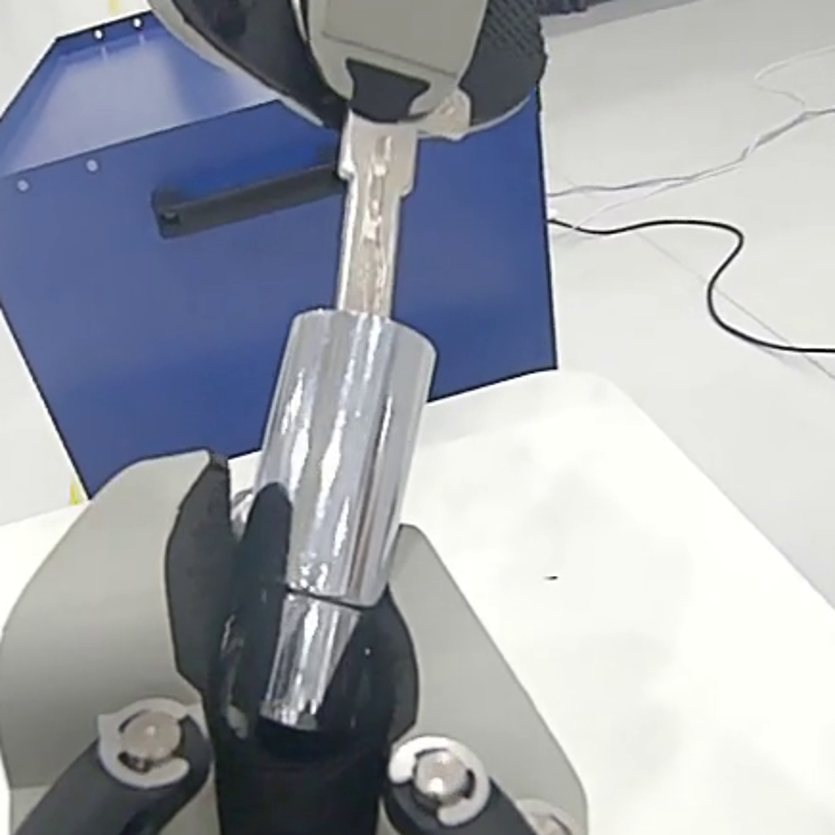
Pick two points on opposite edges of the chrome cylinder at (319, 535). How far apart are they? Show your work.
Actual size ≈ 5.0 cm
Edge pixels: (279, 719), (369, 313)
Apparent size = √((369 - 279)² + (719 - 313)²) = 416 px
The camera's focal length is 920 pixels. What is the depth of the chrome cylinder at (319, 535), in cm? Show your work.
Distance = focal length × actual size / apparent size = 920 × 5.0 / 416 = 11.1 cm
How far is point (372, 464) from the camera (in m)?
0.108
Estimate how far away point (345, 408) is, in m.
0.110
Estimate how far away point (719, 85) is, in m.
2.821
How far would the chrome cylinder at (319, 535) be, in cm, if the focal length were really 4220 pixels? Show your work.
Distance = focal length × actual size / apparent size = 4220 × 5.0 / 416 = 50.7 cm
